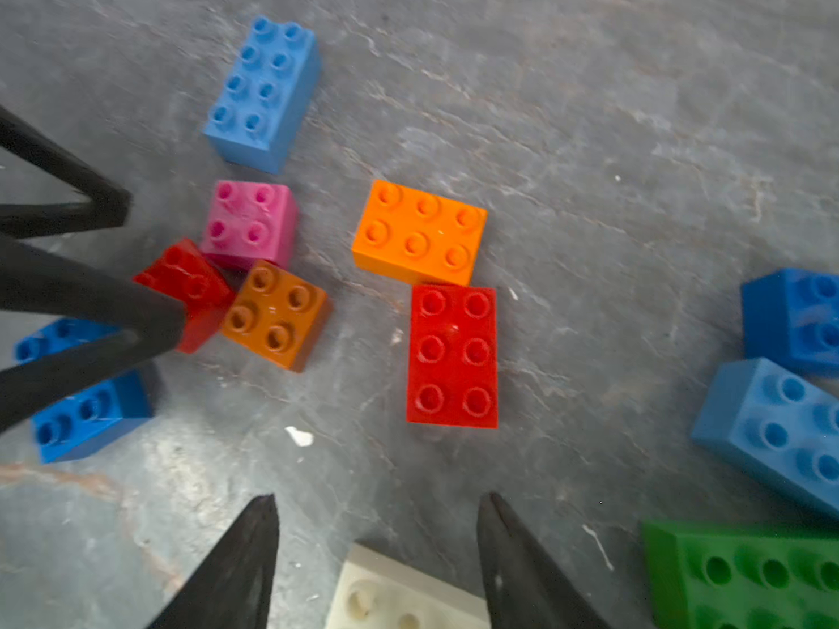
The green brick at pixel <779, 582> is located 12.6 centimeters from the end effector's fingertips.
On the wrist cam picture, the tilted white brick at pixel <402, 593> is away from where the fingers aim, vertically, by 4.6 centimeters down.
Compared with the fingertips, the tilted white brick at pixel <402, 593> sits off to the side by 0.8 centimeters to the right.
The range from the camera to the tilted white brick at pixel <402, 593> is 12.2 centimeters.
